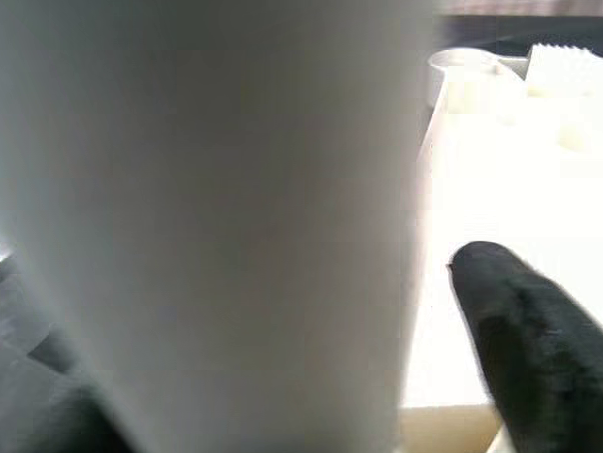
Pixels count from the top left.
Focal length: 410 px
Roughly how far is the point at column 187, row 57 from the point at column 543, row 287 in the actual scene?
Around 6.7 centimeters, point to point.
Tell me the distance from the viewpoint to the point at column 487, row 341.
Around 7.2 centimeters.
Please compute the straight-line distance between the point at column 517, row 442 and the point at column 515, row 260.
Close to 3.4 centimeters.
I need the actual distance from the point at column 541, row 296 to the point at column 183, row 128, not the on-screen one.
The distance is about 6.2 centimeters.
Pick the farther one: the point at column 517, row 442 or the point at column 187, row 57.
Farther: the point at column 517, row 442
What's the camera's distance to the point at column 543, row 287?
It's roughly 7.0 centimeters from the lens.
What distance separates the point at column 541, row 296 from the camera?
It's 6.7 centimeters away.
